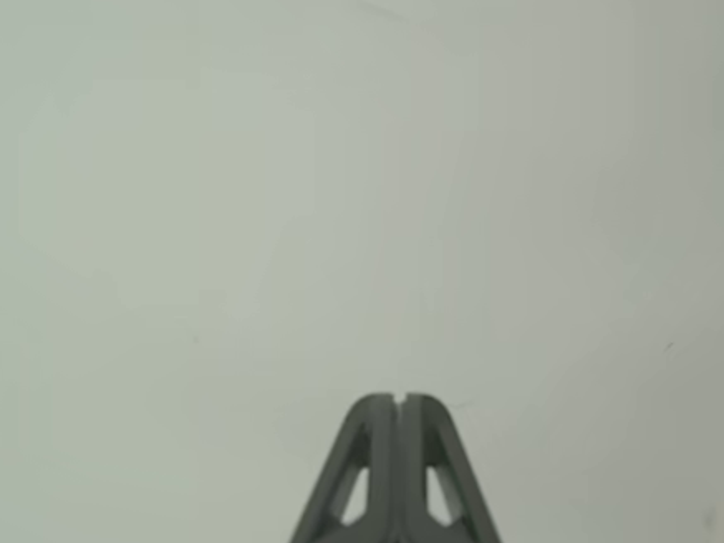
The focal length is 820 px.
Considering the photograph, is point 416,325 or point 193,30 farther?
point 416,325

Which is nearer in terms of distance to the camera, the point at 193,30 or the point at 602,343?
the point at 193,30

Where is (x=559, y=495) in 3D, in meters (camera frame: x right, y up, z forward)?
(0.193, -0.219, 0.766)

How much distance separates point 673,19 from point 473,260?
0.23m

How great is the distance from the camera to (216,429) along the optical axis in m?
0.73

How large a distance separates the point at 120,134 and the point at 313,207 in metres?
0.15

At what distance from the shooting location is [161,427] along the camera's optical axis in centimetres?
72.9

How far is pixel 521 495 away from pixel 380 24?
451 millimetres

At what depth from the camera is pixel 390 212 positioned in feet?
2.12

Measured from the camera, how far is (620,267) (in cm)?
66.8

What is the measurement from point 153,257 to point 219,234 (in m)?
0.06

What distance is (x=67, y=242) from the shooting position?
655mm

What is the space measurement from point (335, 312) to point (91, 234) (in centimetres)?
20.1

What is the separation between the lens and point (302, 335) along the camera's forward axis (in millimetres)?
691

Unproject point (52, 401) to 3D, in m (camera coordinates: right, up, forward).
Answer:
(-0.273, -0.114, 0.717)

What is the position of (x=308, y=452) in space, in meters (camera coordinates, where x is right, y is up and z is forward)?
(-0.051, -0.168, 0.742)

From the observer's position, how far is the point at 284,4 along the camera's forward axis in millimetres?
585

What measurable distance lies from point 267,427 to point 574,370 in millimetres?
281

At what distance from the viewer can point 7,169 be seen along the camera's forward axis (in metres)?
0.63

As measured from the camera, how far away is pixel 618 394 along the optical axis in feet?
2.36
